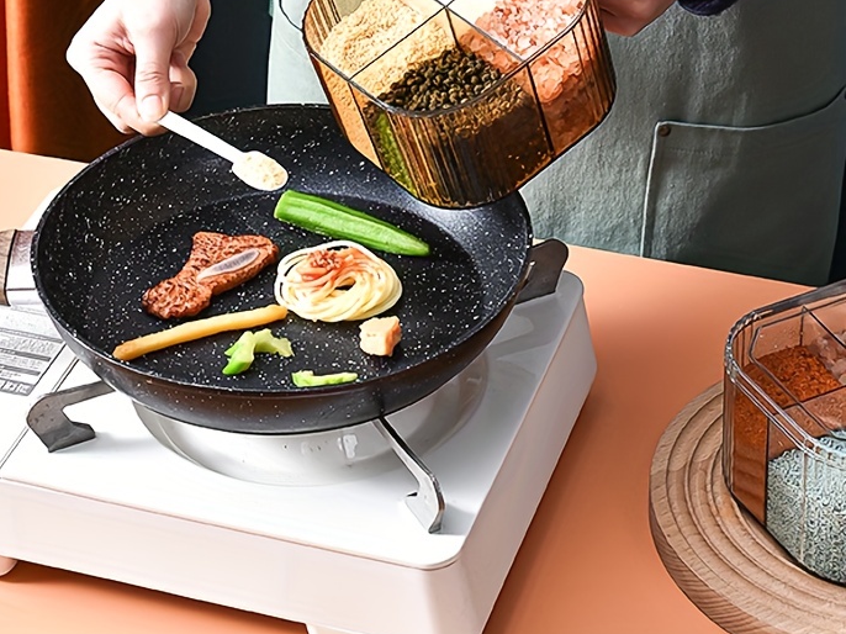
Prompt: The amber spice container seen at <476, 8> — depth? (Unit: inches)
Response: 42.9 inches

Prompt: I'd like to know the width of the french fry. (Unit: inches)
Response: 0.3 inches

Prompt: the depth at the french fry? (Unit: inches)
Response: 42.4 inches

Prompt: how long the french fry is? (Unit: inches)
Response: 3.6 inches

